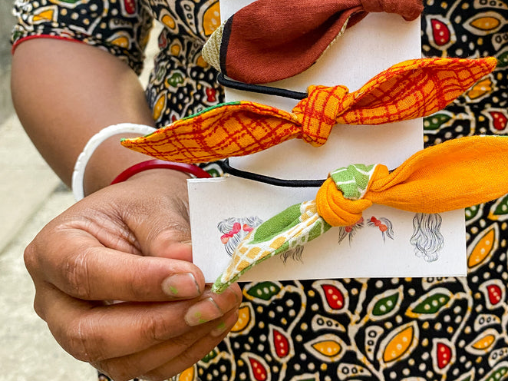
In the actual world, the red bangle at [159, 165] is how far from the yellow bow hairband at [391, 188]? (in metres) ~0.133 metres.
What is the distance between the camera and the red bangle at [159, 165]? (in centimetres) ~52.5 centimetres.
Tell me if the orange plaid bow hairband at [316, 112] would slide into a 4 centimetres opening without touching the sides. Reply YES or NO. YES.
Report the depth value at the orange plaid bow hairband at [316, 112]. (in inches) ~17.5 inches.
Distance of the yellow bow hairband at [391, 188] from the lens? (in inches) ~17.7 inches.
